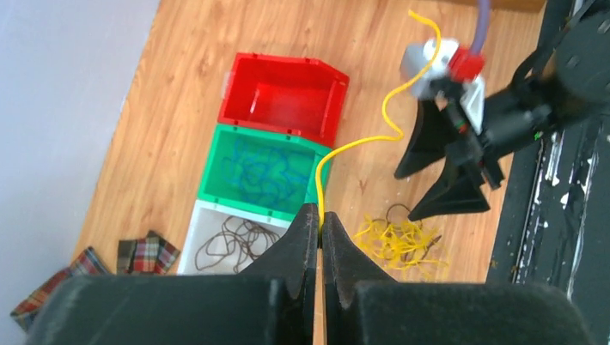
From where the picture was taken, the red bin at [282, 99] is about 643 millimeters away.
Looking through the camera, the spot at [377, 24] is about 617 millimeters away.
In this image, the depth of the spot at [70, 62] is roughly 621 millimeters.
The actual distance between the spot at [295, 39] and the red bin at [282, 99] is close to 114 millimeters.
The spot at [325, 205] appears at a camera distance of 592 millimeters.
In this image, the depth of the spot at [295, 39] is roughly 657 millimeters.
